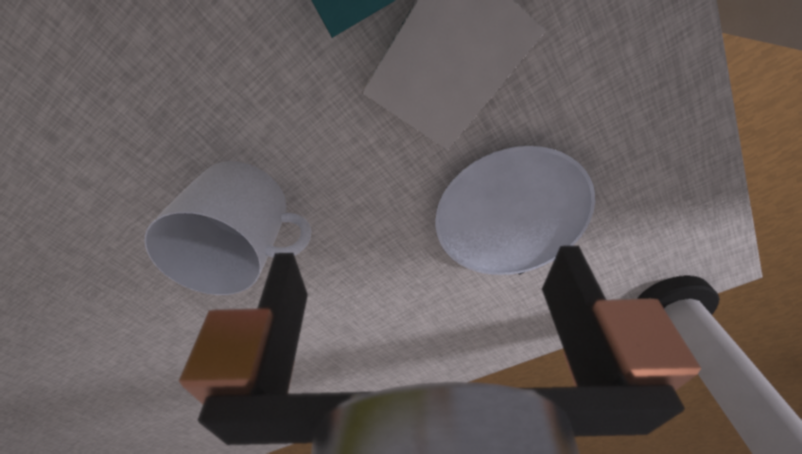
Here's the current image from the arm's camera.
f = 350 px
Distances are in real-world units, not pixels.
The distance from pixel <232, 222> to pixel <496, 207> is 251 mm.
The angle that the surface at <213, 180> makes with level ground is 88 degrees.
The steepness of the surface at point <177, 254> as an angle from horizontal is 90 degrees.
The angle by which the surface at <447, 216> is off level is 24 degrees.
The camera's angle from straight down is 37 degrees.
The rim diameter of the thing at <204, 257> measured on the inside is 91 mm.
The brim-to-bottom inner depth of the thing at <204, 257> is 83 mm.
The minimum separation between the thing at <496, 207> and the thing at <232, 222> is 125 mm.
